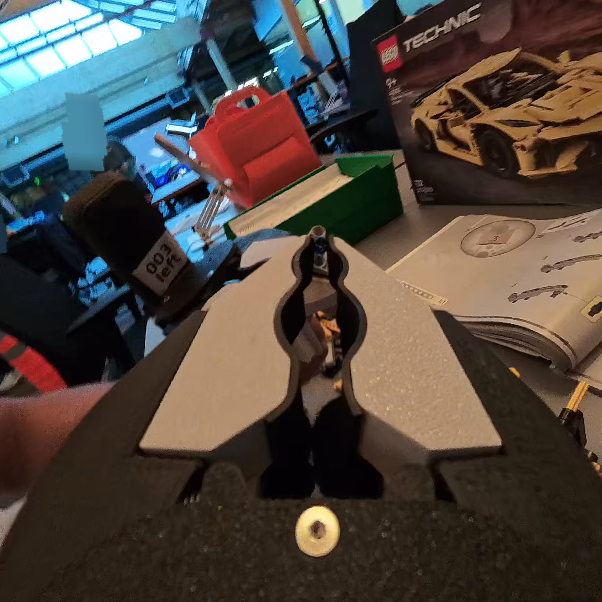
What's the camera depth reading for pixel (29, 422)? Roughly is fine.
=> 0.38 meters
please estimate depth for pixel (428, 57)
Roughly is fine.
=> 0.45 meters
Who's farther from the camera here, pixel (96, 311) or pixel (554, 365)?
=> pixel (96, 311)
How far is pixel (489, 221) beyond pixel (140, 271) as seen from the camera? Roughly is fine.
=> 0.22 meters
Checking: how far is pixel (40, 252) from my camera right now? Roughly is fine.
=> 3.31 meters
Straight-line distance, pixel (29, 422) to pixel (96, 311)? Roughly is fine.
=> 0.62 meters
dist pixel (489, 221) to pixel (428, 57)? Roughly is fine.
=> 0.23 meters
